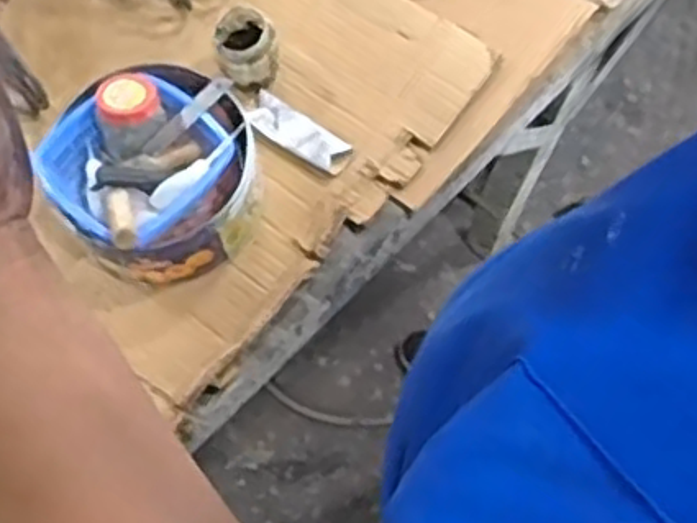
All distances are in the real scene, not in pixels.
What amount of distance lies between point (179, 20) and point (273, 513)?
799 mm

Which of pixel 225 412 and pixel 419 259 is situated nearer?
pixel 225 412

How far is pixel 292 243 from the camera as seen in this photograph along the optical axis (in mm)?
855

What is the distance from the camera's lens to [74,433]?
294 millimetres

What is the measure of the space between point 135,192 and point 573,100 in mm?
548

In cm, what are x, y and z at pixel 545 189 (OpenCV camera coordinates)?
(33.2, -12.2, 155.7)

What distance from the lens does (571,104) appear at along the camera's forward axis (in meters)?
1.088

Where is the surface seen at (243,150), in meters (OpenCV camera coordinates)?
(-0.094, -0.100, 0.812)

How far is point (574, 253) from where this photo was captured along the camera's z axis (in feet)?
1.219

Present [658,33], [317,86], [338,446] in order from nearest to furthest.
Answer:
[317,86] → [338,446] → [658,33]

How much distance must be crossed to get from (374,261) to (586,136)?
2.819 ft

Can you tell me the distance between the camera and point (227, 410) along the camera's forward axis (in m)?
0.823

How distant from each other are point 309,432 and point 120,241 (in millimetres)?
781

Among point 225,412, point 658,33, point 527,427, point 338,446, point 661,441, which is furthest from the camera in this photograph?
point 658,33

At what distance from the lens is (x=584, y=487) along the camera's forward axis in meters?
0.245

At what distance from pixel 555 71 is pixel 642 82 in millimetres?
779

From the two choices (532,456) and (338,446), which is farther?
(338,446)

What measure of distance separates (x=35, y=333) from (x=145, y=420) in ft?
0.173

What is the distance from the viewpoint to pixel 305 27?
0.932m

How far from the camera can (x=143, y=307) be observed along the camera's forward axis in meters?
0.835

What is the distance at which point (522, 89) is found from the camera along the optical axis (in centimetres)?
91.4

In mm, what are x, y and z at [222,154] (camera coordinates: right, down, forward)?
(-113, -95, 809)
